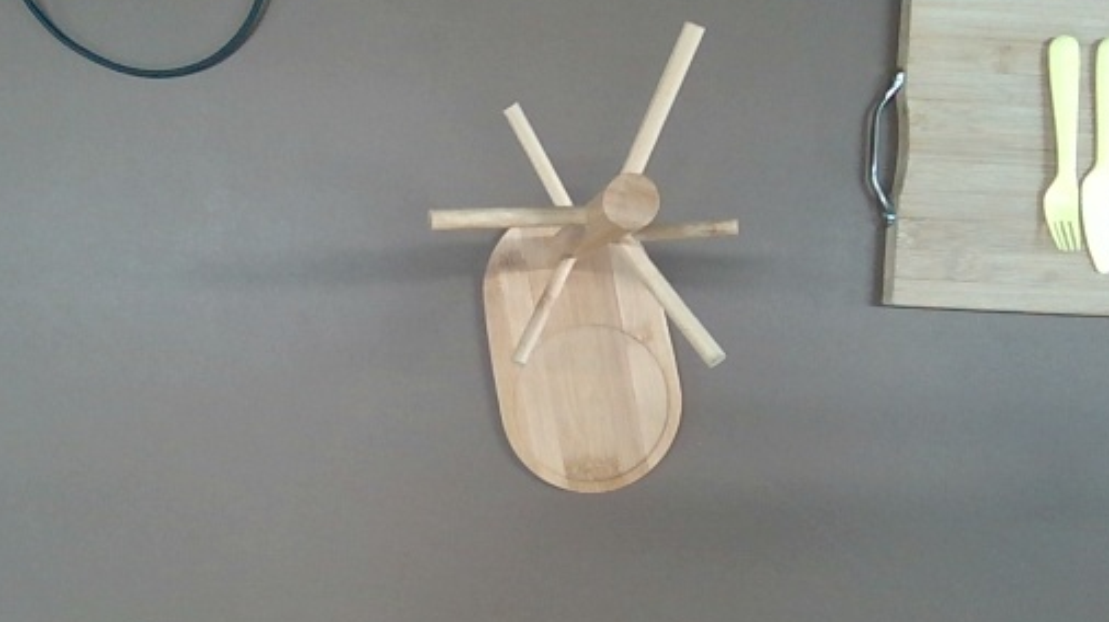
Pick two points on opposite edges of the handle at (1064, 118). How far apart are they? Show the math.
Actual size: about 10.1 cm
Edge pixels: (1064, 36), (1064, 174)
Size in the image = 174 - 36 = 138 px
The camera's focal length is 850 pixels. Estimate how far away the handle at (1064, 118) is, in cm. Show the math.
Distance = focal length * actual size / size in the image = 850 * 10.1 / 138 = 62.2 cm
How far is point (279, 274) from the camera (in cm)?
65.0
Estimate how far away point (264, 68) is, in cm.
64.3
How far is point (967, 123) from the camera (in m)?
0.634
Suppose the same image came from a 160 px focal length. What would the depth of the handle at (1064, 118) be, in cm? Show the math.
Distance = focal length * actual size / size in the image = 160 * 10.1 / 138 = 11.7 cm
